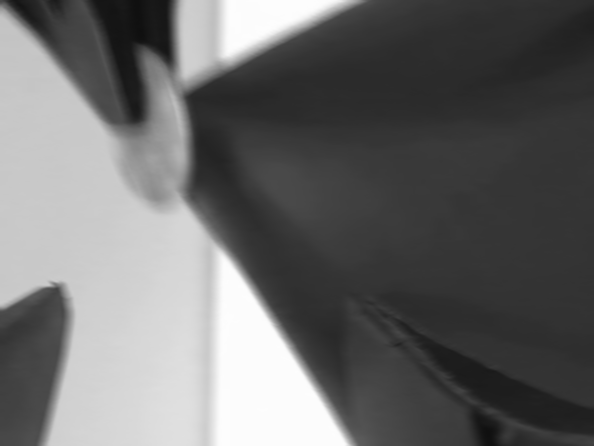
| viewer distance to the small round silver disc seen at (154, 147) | 154 mm. |
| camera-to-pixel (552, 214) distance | 184 mm. |
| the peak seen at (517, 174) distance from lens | 183 mm. |
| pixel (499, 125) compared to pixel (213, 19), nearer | Pixel (499, 125). |
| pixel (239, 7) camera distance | 618 mm. |
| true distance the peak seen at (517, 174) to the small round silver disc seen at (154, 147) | 108 mm. |
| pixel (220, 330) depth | 624 mm. |
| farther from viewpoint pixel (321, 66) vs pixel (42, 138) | Pixel (42, 138). |
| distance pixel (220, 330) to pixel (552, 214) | 483 mm. |
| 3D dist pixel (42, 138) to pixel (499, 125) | 514 mm. |
